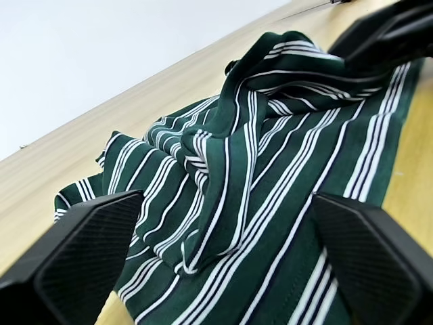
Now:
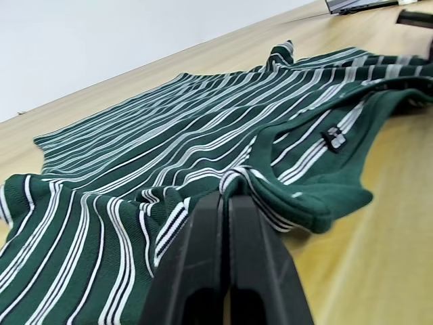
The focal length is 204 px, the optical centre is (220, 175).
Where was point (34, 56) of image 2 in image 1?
[36, 103]
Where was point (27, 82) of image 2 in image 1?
[32, 130]
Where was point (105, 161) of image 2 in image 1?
hidden
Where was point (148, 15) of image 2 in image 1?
[146, 45]
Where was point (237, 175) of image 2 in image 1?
moved
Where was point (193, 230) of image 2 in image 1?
on the gripper
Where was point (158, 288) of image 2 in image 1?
on the gripper
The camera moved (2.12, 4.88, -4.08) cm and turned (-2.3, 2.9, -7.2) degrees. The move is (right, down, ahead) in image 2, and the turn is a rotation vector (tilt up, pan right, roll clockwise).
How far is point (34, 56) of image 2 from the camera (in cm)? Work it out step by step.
Match in image 1: (36, 103)
Lens distortion: small
With the camera's turn undone = (36, 103) rotated by (2.3, -2.9, 7.2) degrees = (25, 65)
Shift in x = 25 − 34 = -9 px, too small to triangulate
Depth ≈ 52.8 cm
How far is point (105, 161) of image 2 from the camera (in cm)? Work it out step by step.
Match in image 1: hidden, so can't triangulate
Depth ≈ 20.4 cm
